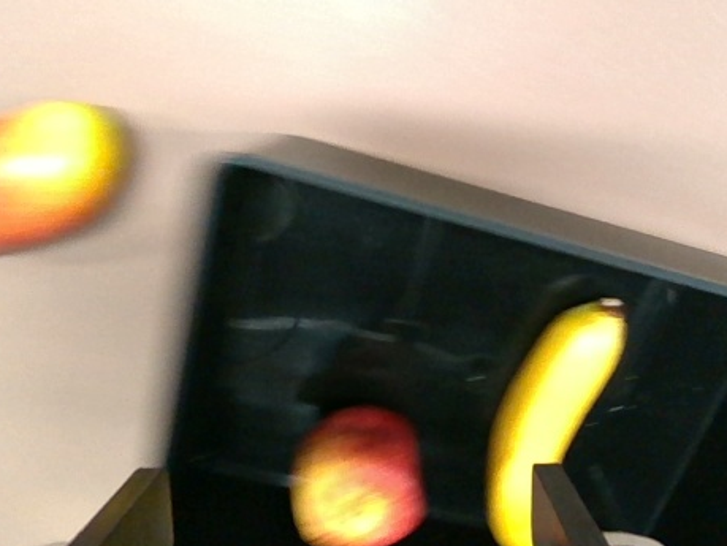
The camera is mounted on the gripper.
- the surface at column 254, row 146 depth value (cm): 32
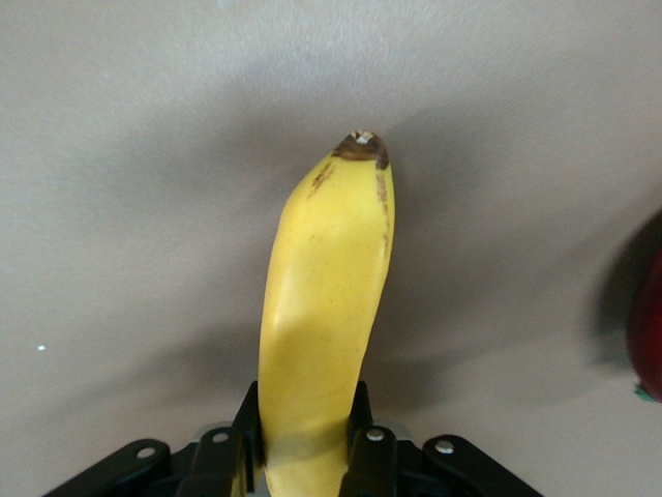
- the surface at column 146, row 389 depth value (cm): 17
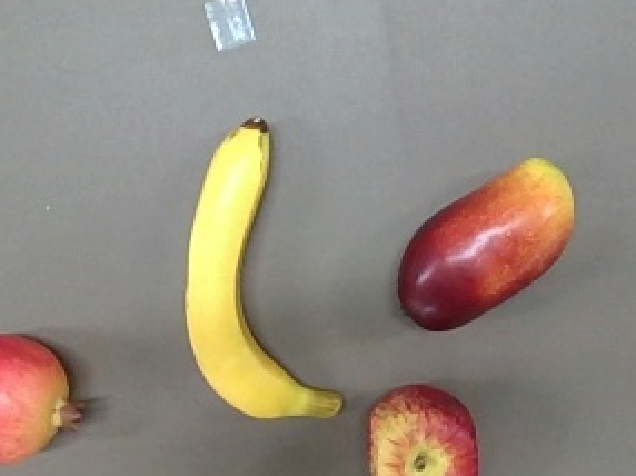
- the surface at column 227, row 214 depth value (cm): 51
